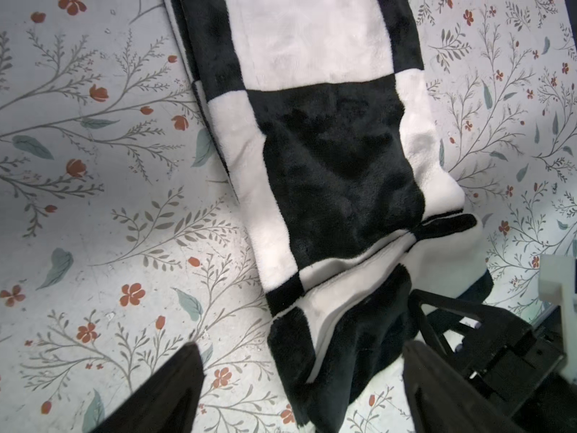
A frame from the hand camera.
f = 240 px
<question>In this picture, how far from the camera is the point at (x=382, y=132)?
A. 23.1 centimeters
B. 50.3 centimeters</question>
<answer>A. 23.1 centimeters</answer>
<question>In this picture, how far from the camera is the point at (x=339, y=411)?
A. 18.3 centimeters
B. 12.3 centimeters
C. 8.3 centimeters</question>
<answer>A. 18.3 centimeters</answer>
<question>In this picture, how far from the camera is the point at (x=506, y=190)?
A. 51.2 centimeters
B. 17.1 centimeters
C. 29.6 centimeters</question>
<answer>C. 29.6 centimeters</answer>
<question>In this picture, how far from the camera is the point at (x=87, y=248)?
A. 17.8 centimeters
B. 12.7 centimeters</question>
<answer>A. 17.8 centimeters</answer>
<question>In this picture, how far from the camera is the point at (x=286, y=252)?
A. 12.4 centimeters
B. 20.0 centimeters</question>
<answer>B. 20.0 centimeters</answer>
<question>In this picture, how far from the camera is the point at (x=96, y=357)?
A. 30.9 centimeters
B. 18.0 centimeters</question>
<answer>B. 18.0 centimeters</answer>
